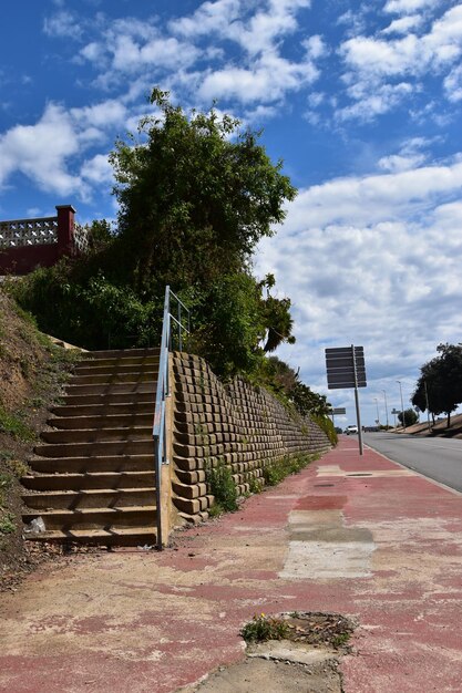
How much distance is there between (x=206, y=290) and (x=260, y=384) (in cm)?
434

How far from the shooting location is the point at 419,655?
3480 millimetres

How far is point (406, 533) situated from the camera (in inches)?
285

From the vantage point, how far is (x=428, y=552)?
6.12 metres

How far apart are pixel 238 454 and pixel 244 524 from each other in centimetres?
361

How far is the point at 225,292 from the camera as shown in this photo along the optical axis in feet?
44.4

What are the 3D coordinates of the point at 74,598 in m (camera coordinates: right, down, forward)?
(-1.22, 1.97, 4.71)

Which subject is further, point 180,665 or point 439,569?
point 439,569

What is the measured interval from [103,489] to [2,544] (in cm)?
159

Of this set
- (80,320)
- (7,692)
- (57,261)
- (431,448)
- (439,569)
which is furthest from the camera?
(431,448)

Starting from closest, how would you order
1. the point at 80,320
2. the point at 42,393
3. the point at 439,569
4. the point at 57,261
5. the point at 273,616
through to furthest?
the point at 273,616, the point at 439,569, the point at 42,393, the point at 80,320, the point at 57,261

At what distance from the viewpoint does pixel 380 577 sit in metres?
5.23

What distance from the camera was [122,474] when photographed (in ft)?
24.0

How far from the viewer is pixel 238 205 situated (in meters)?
16.4

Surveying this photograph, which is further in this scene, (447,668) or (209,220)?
(209,220)

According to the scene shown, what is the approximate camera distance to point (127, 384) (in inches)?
380

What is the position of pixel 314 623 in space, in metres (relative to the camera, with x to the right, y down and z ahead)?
(0.56, 1.87, 4.06)

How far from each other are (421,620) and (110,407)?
5.95m

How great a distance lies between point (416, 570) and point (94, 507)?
359cm

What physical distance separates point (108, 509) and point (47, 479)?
0.96 m

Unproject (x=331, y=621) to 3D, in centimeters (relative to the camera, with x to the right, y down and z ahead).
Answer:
(68, 187, 409)

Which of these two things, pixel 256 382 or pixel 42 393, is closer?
pixel 42 393

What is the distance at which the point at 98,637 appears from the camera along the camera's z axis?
12.8 ft
